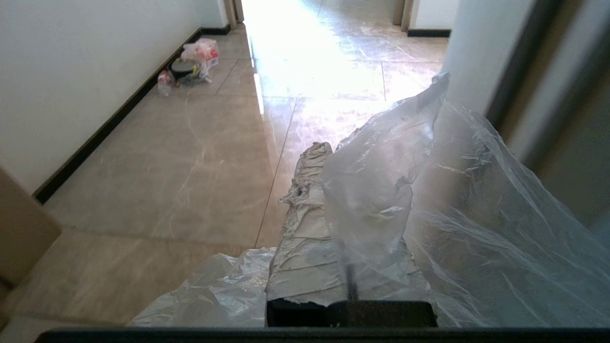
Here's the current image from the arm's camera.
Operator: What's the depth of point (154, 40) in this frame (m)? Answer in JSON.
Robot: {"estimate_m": 1.60}
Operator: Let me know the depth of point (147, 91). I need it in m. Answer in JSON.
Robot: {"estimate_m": 1.55}
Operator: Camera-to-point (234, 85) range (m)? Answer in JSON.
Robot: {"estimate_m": 1.56}
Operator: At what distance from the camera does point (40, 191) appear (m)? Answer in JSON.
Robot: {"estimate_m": 1.03}
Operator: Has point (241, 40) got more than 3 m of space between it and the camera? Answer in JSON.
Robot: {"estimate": false}
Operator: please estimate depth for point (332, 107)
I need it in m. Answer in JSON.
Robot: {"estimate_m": 1.39}
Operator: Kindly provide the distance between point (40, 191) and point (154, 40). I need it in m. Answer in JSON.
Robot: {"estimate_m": 0.95}
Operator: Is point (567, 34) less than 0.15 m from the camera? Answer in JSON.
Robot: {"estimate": false}
